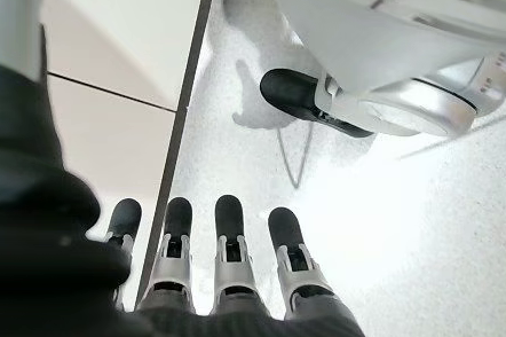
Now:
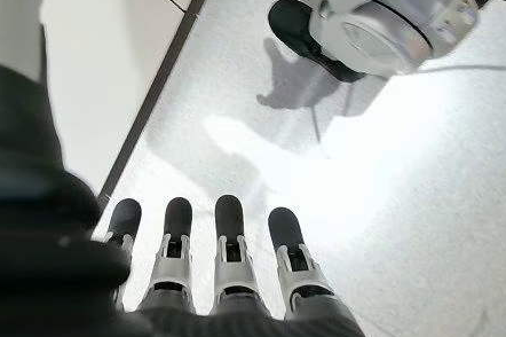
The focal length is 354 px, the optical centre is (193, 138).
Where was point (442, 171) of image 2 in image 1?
[494, 205]
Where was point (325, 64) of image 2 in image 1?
[335, 125]
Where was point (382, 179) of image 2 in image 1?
[436, 229]
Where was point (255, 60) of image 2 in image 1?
[260, 137]
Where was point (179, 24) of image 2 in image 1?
[173, 125]
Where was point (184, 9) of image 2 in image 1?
[175, 110]
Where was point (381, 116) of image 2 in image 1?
[409, 163]
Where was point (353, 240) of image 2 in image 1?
[428, 306]
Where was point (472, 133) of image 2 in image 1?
out of view
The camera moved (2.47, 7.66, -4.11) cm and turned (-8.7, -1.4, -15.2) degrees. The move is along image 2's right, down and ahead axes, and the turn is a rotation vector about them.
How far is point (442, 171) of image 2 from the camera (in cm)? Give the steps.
Match in image 1: (494, 205)
Lens distortion: too large to triangulate
Estimated depth ~ 57.2 cm
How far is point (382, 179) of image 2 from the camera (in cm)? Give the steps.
Match in image 1: (436, 229)
Lens distortion: too large to triangulate
Estimated depth ~ 58.8 cm
